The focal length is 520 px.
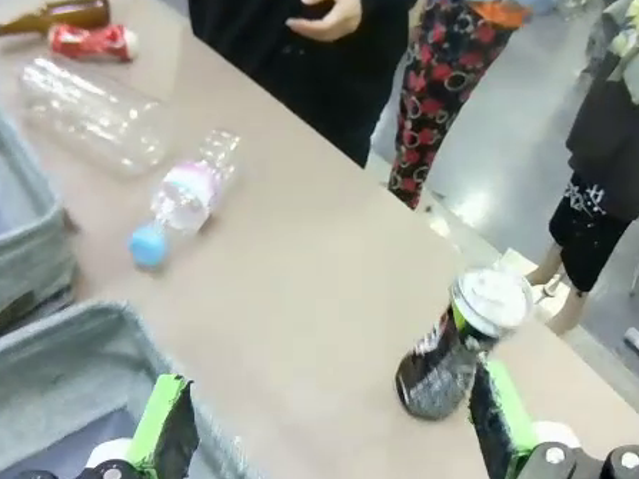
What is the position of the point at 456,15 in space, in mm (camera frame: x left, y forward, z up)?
(-348, 1204, 569)

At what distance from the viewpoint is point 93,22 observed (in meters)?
0.697

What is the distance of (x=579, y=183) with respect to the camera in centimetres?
133.1

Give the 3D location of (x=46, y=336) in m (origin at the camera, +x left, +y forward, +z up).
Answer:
(0.172, 0.294, -0.061)

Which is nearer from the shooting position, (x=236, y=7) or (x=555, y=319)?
(x=236, y=7)

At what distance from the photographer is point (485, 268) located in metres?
0.328

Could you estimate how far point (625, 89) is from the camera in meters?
1.028

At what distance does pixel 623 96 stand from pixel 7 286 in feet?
4.037

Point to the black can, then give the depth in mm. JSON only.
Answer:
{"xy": [455, 348], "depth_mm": 332}

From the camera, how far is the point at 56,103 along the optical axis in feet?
1.876

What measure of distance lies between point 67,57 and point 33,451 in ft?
1.883

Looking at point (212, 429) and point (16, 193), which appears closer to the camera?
point (212, 429)

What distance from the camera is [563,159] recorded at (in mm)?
2488

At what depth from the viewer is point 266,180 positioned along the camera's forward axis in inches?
21.61

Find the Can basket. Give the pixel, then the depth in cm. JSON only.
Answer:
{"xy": [30, 362], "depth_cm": 30.3}

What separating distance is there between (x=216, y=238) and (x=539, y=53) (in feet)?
12.324

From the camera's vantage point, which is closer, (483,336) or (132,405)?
(483,336)

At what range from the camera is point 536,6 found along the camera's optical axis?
1111 millimetres

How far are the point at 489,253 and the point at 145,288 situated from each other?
166.8 centimetres
